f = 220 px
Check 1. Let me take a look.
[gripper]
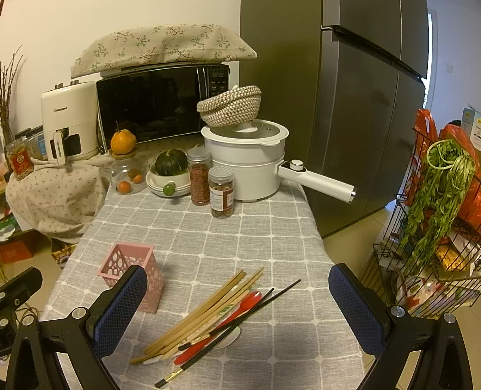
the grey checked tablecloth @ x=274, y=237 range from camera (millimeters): 475
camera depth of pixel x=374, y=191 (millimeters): 918
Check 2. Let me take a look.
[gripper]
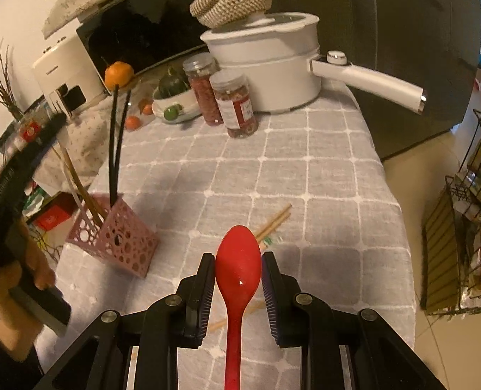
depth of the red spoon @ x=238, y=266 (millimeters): 108
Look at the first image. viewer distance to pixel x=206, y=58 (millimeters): 589
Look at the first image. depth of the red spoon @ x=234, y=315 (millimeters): 312
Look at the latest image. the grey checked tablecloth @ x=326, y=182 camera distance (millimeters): 284
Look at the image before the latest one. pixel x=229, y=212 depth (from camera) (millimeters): 535
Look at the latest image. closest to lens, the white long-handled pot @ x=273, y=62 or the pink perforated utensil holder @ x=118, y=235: pink perforated utensil holder
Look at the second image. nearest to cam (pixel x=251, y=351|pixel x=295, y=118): pixel x=251, y=351
